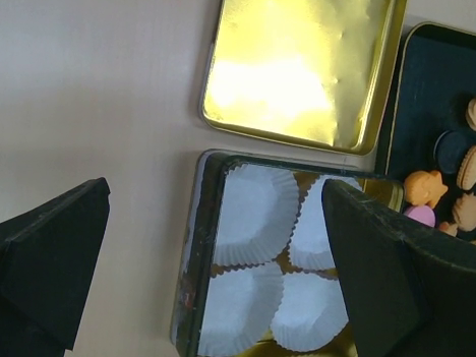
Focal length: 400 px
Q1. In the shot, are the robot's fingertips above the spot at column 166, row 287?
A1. yes

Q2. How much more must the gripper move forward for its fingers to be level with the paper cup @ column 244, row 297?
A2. about 2.6 cm

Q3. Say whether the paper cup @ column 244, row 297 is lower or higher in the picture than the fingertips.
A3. lower

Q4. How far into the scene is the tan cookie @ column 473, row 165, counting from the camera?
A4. about 40.7 cm

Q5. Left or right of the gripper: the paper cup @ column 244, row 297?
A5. right

